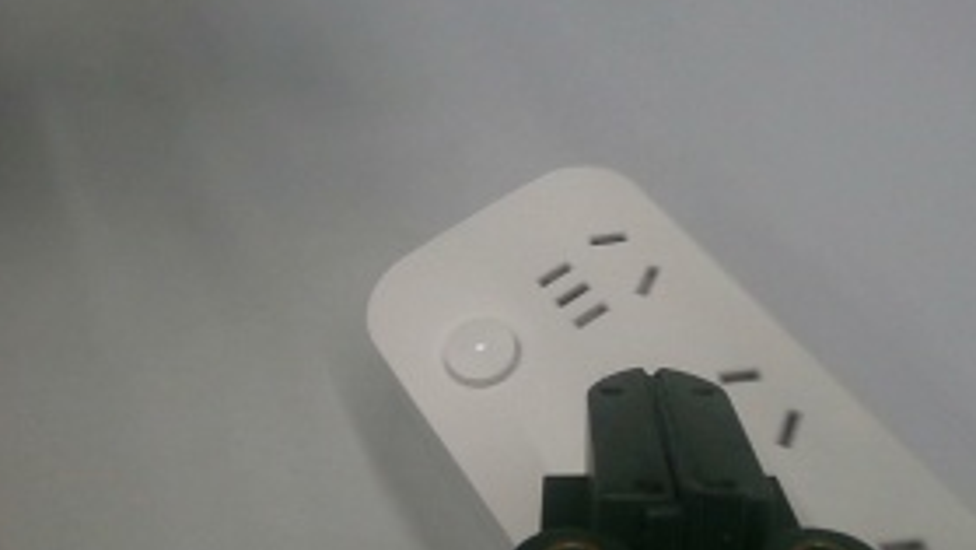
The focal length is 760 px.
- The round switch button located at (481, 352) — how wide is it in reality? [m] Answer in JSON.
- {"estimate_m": 0.015}
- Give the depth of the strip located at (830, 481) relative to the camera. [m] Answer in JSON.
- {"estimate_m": 0.137}
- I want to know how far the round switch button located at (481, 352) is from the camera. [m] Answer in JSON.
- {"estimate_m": 0.152}
